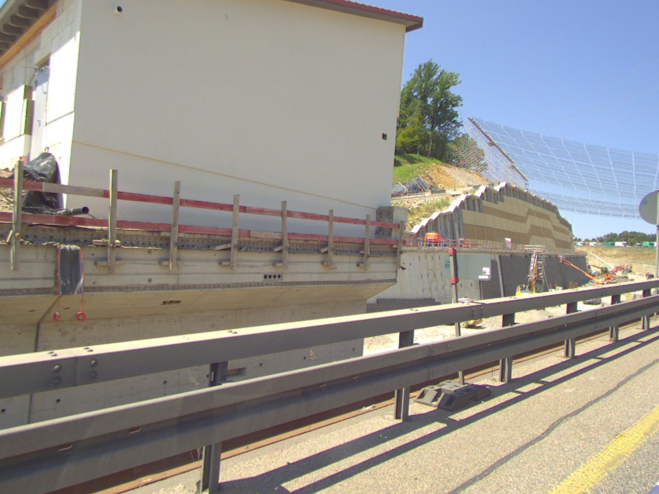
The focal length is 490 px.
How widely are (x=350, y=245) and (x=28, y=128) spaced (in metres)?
8.60

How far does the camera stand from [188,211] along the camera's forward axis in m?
10.5

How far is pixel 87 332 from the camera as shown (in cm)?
943

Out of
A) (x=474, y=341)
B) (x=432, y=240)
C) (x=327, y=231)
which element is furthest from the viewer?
(x=432, y=240)

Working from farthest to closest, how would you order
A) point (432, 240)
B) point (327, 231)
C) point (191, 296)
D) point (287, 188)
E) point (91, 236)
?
point (432, 240)
point (327, 231)
point (287, 188)
point (191, 296)
point (91, 236)

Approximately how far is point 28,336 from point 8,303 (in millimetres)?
1253

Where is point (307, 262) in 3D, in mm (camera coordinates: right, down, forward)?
(-587, 392, 12452)

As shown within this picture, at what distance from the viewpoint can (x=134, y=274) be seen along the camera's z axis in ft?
29.6

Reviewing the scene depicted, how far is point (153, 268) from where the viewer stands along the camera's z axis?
366 inches

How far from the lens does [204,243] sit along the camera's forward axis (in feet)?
33.4

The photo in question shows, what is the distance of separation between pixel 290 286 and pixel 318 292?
1.50 metres

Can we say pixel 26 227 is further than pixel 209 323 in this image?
No

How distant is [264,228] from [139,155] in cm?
366

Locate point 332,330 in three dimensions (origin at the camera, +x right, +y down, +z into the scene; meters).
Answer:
(0.08, 2.46, 14.92)

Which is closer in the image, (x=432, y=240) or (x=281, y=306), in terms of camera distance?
(x=281, y=306)

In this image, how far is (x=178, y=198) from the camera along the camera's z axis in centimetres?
948

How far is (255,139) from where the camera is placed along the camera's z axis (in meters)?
11.8

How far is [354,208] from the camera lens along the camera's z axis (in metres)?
14.7

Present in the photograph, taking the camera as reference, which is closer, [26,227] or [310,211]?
[26,227]

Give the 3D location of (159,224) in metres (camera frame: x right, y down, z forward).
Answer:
(-3.33, -0.41, 9.27)

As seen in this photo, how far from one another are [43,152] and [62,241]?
83.6 inches

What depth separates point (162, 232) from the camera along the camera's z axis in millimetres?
9329

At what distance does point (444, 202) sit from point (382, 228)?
68.0 m
